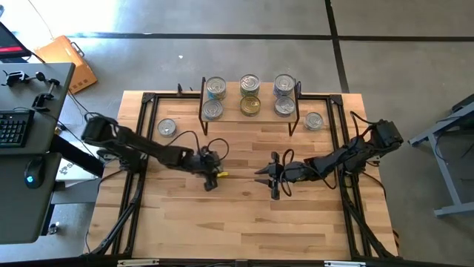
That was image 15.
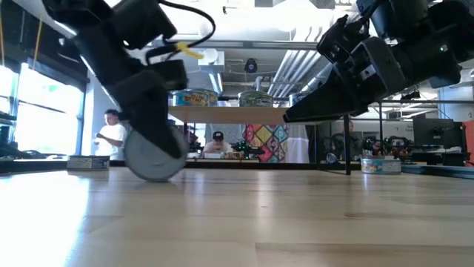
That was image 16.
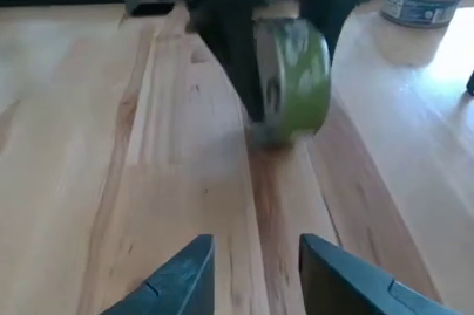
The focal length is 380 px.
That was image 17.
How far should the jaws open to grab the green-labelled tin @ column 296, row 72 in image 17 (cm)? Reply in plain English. Just about 4.3 centimeters.
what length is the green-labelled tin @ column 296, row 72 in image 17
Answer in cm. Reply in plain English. Around 7.2 centimeters, longest side.
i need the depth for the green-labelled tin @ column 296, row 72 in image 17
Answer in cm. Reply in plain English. Maybe 22.3 centimeters.
